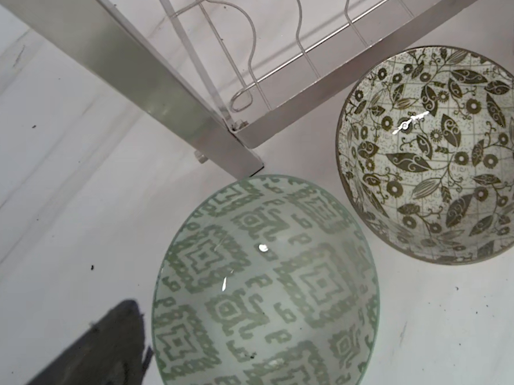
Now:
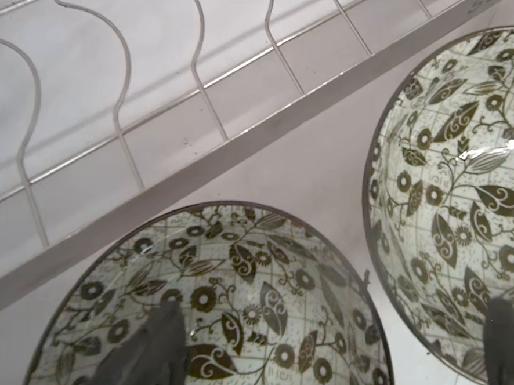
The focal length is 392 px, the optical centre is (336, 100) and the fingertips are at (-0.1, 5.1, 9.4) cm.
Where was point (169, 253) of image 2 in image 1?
[391, 85]
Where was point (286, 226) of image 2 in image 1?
[467, 59]
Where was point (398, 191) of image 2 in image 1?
out of view
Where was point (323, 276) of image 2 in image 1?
[490, 93]
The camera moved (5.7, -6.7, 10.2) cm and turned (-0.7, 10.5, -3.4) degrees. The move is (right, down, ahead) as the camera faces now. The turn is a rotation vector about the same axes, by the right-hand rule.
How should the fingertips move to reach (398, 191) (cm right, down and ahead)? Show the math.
Same point in image 1: out of view, so can't triangulate
Depth ≈ 17.0 cm
Right of the camera ≈ 2.7 cm
Down from the camera ≈ 3.7 cm
Offset = (right, down, depth) - fingertips = (2.7, 3.7, 17.0) - (-0.1, 5.1, 9.4) = (2.8, -1.4, 7.6) cm
Is that point where the fingertips would close? no
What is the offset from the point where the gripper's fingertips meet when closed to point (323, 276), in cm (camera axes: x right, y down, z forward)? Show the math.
Same point in image 1: (490, 93)
Lens distortion: small
Without the rotation = (490, 93) rotated by (0.7, -10.5, 3.4) degrees = (412, 95)
Parallax in y = 95 - 276 = -181 px
Pixels from centre = 95 - 100 = -5 px
Depth = (focal length · move down - pixels from centre · move ahead) / parallax = (392 · (-6.7) - (-5) · 10.2) / (-181) = (-2626.4 - (-51)) / (-181) = -2575.4 / (-181) = 14.2 cm
Right of the camera ≈ -0.5 cm
Down from the camera ≈ 6.0 cm
Offset = (right, down, depth) - fingertips = (-0.5, 6.0, 14.2) - (-0.1, 5.1, 9.4) = (-0.4, 0.9, 4.8) cm
Is that point where the fingertips would close? no
